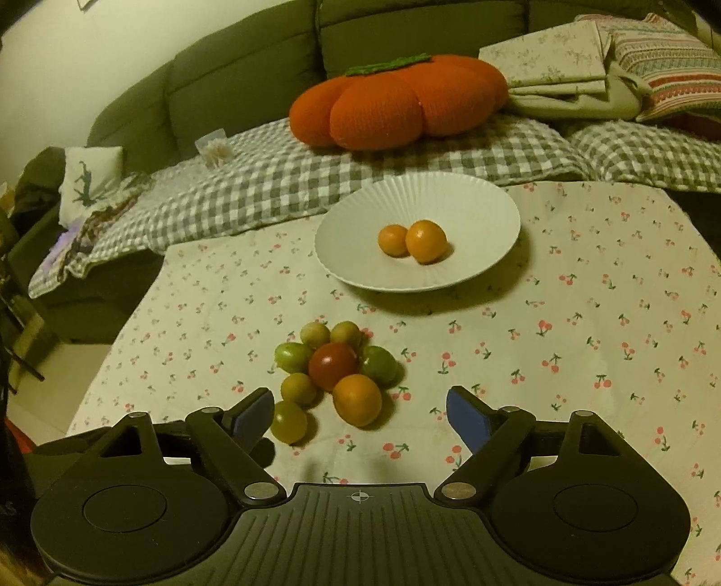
> what is distance of the point at [396, 433] to the camera
(Unit: inches)
8.8 inches.
> Let me know the depth of the point at [549, 113]. (Unit: inches)
18.1 inches.
> Which is the more distant of the point at [433, 360] and the point at [142, 281]?
The point at [142, 281].
